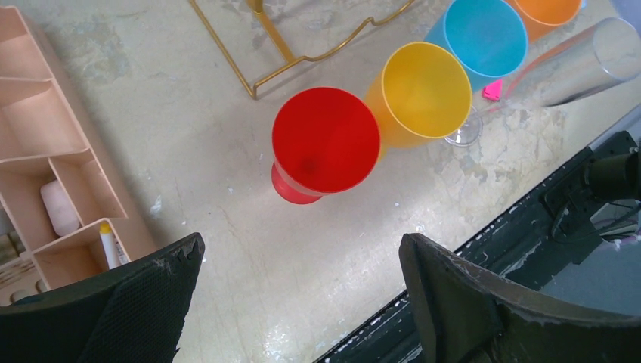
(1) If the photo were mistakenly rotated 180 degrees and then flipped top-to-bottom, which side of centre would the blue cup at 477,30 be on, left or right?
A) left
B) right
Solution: A
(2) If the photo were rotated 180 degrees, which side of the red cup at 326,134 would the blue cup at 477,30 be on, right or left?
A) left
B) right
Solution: A
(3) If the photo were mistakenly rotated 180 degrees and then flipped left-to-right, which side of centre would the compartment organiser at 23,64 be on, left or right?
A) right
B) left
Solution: B
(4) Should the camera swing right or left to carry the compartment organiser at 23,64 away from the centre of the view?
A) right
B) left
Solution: A
